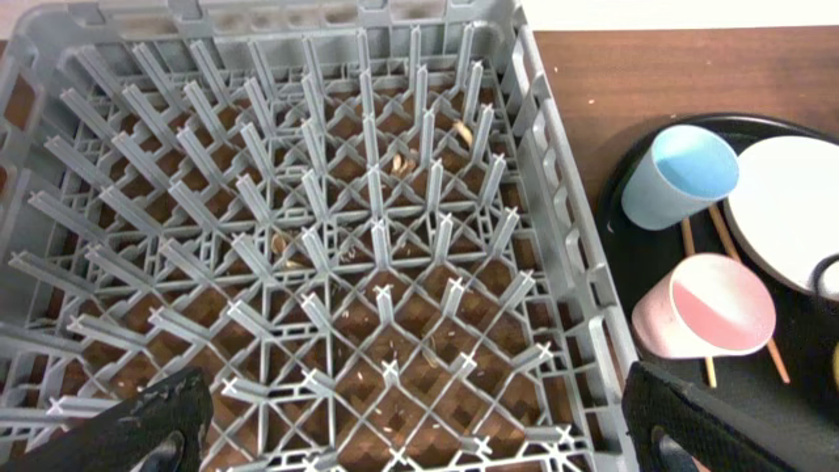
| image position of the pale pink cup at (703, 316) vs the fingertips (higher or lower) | higher |
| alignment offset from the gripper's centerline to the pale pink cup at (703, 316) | 22.9 centimeters right, then 13.6 centimeters down |
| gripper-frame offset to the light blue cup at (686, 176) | 24.7 centimeters right, then 5.0 centimeters down, then 30.8 centimeters forward |
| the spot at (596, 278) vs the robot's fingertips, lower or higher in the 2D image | higher |
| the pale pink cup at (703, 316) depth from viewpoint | 34.2 centimeters |
